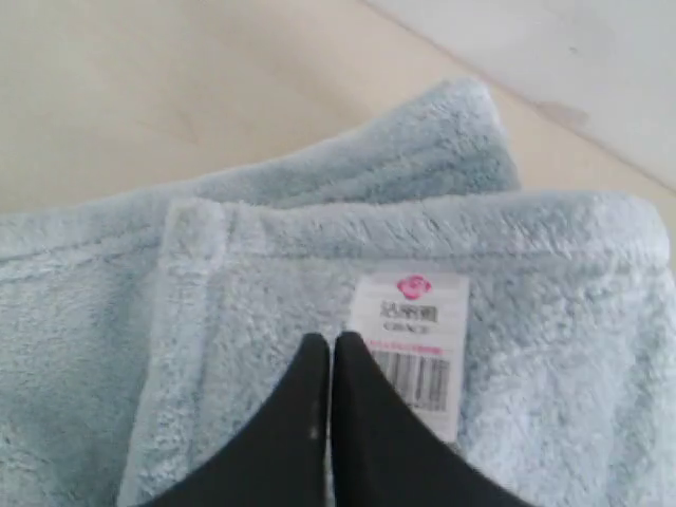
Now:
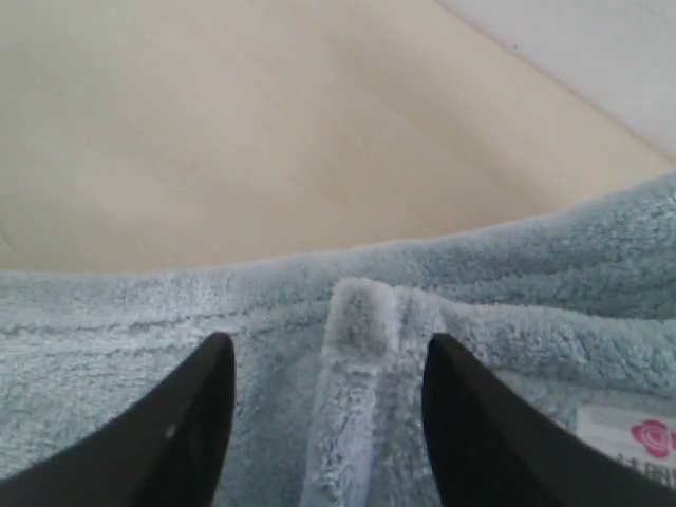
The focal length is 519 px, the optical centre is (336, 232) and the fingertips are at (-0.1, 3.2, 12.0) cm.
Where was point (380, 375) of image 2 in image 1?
[210, 274]
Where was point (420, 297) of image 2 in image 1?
[244, 209]
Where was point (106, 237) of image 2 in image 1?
out of view
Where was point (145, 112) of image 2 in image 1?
out of view
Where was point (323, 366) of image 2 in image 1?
[160, 273]
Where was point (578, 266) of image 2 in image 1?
[369, 169]
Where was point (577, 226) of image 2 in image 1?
[368, 136]
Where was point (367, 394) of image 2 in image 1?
[197, 290]
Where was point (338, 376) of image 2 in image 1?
[171, 278]
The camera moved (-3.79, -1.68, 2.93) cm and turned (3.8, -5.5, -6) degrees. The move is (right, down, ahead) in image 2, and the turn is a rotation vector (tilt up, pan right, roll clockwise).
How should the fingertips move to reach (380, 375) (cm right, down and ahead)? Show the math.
Same point in image 1: (210, 274)
Lens distortion: small
Without the rotation = (210, 274) rotated by (-3.8, 5.5, 6) degrees = (256, 297)
Parallax in x = 256 - 380 = -124 px
Pixels from centre = 256 - 336 = -80 px
Depth = (focal length * move right - pixels from centre * move ahead) / parallax = (519 * (-3.79) - (-80) * 2.93) / (-124) = (-1967.01 - (-234.4)) / (-124) = -1732.61 / (-124) = 14.0 cm
Right of the camera = (x - centre x) * depth / focal length = (380 - 336) * 14.0 / 519 = 1.2 cm
Down from the camera = (y - centre y) * depth / focal length = (375 - 232) * 14.0 / 519 = 3.9 cm
From the fingertips = (right, down, depth) - fingertips = (1.2, 3.9, 14.0) - (-0.1, 3.2, 12.0) = (1.3, 0.7, 2.0) cm
Between the fingers? no
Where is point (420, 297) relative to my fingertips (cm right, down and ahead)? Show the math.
Same point in image 1: (244, 209)
Lens distortion: small
Without the rotation = (244, 209) rotated by (-3.8, 5.5, 6) degrees = (296, 237)
Parallax in x = 296 - 420 = -124 px
Pixels from centre = 296 - 336 = -40 px
Depth = (focal length * move right - pixels from centre * move ahead) / parallax = (519 * (-3.79) - (-40) * 2.93) / (-124) = (-1967.01 - (-117.2)) / (-124) = -1849.81 / (-124) = 14.9 cm
Right of the camera = (x - centre x) * depth / focal length = (420 - 336) * 14.9 / 519 = 2.4 cm
Down from the camera = (y - centre y) * depth / focal length = (297 - 232) * 14.9 / 519 = 1.9 cm
From the fingertips = (right, down, depth) - fingertips = (2.4, 1.9, 14.9) - (-0.1, 3.2, 12.0) = (2.5, -1.3, 2.9) cm
Between the fingers? no
